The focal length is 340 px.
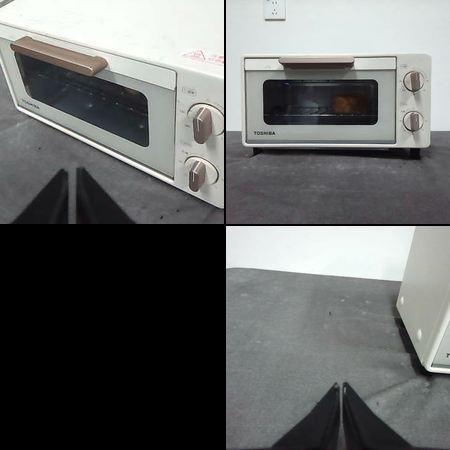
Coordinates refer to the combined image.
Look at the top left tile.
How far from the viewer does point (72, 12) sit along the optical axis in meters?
0.441

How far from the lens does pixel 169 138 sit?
0.393 meters

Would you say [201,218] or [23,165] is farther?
[23,165]

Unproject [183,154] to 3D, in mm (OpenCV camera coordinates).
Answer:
(78, 46, 389)

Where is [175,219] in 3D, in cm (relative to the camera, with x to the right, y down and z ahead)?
(7.6, 13.0, 42.9)

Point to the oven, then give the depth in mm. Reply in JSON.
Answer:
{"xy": [139, 70], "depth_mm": 355}

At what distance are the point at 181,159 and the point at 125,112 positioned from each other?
8.7cm

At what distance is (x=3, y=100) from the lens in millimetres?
638

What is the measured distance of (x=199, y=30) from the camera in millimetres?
368

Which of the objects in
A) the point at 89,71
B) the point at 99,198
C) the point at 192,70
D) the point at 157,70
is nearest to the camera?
the point at 99,198

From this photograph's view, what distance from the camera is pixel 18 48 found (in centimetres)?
43.3

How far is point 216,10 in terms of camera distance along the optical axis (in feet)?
1.308

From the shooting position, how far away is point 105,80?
425 mm

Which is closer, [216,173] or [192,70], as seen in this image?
[192,70]

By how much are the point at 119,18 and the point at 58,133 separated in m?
0.231

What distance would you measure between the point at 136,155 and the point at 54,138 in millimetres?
157

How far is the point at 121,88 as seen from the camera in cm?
41.1

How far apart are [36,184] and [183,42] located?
0.926 feet
